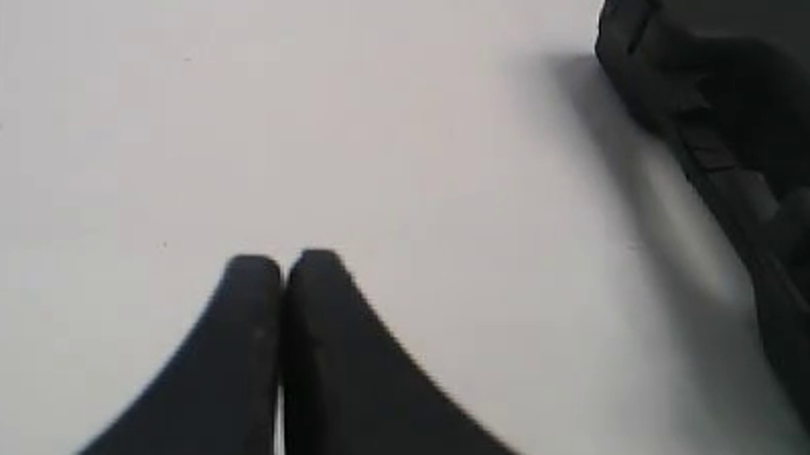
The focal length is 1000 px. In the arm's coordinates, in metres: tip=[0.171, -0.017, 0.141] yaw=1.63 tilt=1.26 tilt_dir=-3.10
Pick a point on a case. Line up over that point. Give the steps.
Case: at (798, 143)
Going straight down, the gripper lands: below the picture
Gap right in the picture ≈ 0.214 m
Gap up in the picture ≈ 0.227 m
Picture right, in the arm's axes = (cos(yaw), sin(yaw)) = (cos(1.63), sin(1.63)) = (-0.059, 0.998)
Picture up, in the arm's axes = (-sin(yaw), cos(yaw)) = (-0.998, -0.059)
Move = gap right × picture right + gap up × picture up = 0.214 × (-0.059, 0.998) + 0.227 × (-0.998, -0.059) = (-0.239, 0.200) m
Target = tip + move = (0.171, -0.017) + (-0.239, 0.200) = (-0.068, 0.183) m
Distance to move = √((-0.239)² + 0.200²) = 0.312 m
Lined up already (within 0.02 m)? 0.312 ≥ 0.02, so no
